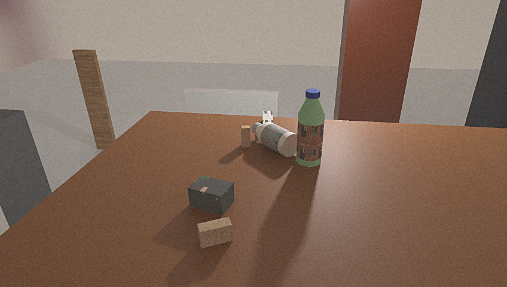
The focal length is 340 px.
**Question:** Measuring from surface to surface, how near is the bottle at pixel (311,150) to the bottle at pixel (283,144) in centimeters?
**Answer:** roughly 1.1 cm

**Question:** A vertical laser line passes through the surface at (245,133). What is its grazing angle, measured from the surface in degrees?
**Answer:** roughly 0°

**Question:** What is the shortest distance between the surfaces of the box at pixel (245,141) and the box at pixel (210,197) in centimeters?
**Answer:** roughly 20.4 cm

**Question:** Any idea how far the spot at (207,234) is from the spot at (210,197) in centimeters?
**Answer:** roughly 8.7 cm

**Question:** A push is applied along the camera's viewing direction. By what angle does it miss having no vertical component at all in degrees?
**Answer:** roughly 27°

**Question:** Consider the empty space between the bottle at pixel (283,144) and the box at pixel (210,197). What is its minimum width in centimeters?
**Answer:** roughly 18.4 cm

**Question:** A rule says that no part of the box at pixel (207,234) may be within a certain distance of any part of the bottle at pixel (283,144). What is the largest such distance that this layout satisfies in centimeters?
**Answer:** roughly 26.3 cm

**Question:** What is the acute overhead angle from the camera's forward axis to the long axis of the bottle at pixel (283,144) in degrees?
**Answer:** roughly 37°

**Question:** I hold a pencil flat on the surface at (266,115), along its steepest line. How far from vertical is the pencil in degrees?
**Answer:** roughly 90°

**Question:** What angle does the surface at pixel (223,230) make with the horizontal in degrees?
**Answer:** roughly 89°

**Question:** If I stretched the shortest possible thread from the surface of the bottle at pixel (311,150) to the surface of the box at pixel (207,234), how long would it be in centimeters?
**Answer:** roughly 26.3 cm

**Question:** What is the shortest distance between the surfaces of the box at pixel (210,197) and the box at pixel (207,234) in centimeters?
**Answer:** roughly 4.6 cm

